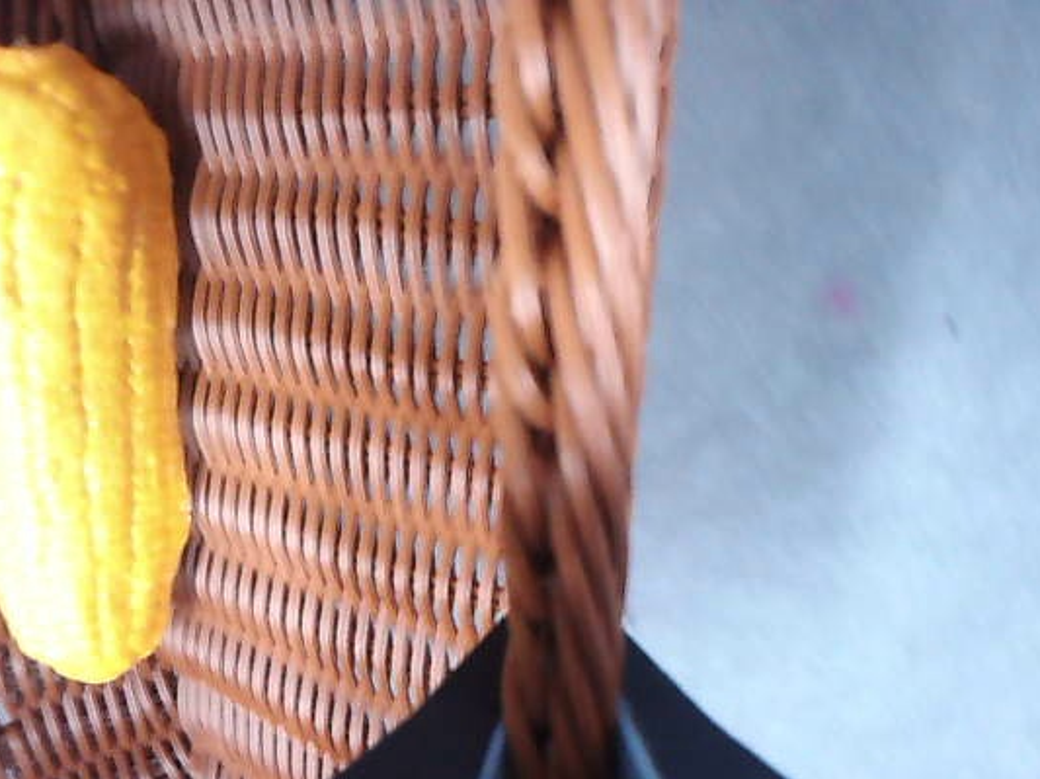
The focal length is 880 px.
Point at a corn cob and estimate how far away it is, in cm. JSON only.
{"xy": [63, 352], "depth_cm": 18.3}
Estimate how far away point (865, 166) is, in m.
0.29
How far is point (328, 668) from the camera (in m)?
0.20
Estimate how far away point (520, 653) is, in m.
0.10
